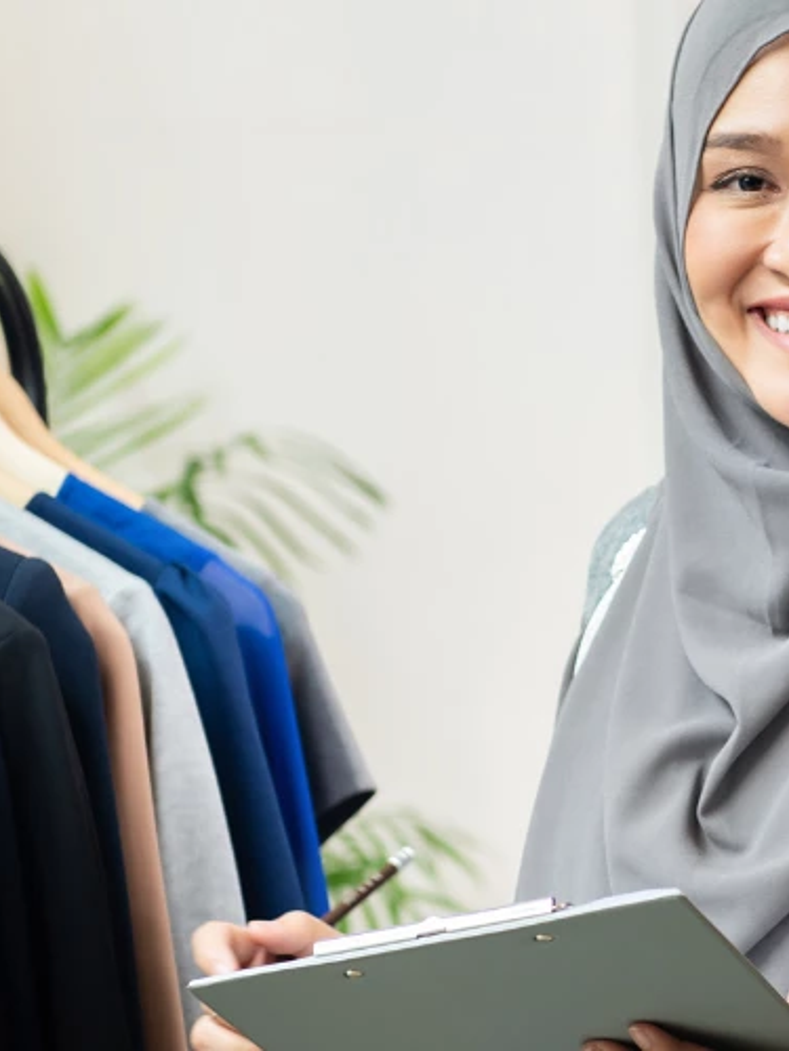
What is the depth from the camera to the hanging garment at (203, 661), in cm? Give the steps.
Edges: (41, 493), (272, 918)
Physical size across the line of sight: about 34.3 cm
Size in pixels = sqrt((272 - 41)^2 + (918 - 493)^2) = 484 px
Focal length: about 2230 px
Depth = focal length * physical size / size in pixels = 2230 * 34.3 / 484 = 158.0 cm
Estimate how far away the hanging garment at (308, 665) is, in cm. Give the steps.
Edges: (153, 500), (336, 833)
Physical size across the line of sight: about 29.5 cm
Size in pixels = sqrt((336 - 153)^2 + (833 - 500)^2) = 380 px
Depth = focal length * physical size / size in pixels = 2230 * 29.5 / 380 = 173.1 cm
